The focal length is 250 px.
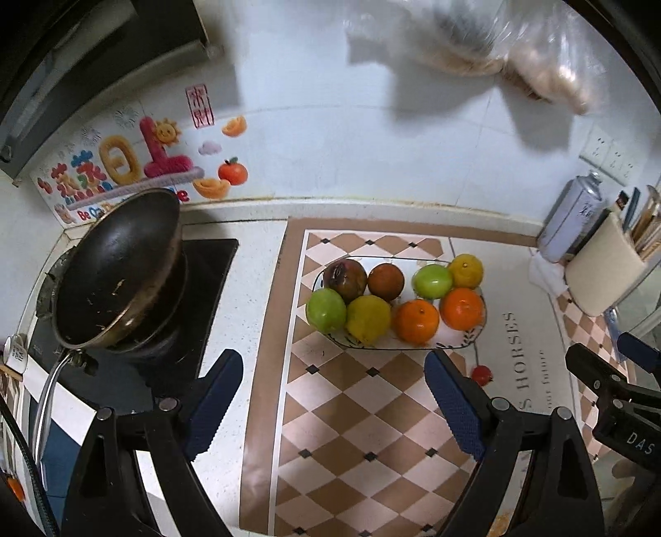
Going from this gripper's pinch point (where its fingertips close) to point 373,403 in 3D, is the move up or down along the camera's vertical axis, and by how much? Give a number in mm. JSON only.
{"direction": "down", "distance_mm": 129}

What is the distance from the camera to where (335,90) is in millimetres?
295

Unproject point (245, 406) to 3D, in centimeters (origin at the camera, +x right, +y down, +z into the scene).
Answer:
(-11.8, 17.3, 30.2)

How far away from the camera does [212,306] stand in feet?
1.273

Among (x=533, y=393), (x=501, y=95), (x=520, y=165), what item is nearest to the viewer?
(x=501, y=95)

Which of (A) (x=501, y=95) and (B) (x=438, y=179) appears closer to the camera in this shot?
(A) (x=501, y=95)

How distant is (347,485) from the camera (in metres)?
0.240

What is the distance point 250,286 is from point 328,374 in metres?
0.200

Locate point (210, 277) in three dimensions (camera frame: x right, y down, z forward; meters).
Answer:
(-0.219, -0.005, 0.421)

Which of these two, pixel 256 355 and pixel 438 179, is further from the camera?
pixel 438 179

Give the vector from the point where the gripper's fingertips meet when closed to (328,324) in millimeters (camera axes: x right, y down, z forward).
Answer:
(-4, 20, 174)

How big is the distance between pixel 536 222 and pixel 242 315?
669 mm

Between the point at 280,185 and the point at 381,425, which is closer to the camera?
the point at 381,425

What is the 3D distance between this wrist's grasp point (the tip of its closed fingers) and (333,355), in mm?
227

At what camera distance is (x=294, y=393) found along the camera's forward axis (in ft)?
1.033

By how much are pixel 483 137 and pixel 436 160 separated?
9.8 centimetres

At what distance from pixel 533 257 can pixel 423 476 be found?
49.1cm

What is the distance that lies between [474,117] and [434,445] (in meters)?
0.493

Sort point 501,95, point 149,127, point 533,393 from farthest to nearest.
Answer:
point 149,127
point 533,393
point 501,95

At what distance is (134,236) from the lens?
1.230 ft

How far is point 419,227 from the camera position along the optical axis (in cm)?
48.5

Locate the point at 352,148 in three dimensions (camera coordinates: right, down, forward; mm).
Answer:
(35, -220, 382)

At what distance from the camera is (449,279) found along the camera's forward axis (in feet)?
1.143

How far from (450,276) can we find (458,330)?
0.084 meters

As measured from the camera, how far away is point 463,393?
7.5 centimetres

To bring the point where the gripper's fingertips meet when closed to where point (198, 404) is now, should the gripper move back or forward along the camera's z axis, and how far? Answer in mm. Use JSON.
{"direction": "back", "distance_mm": 62}

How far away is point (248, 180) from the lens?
44.1 centimetres
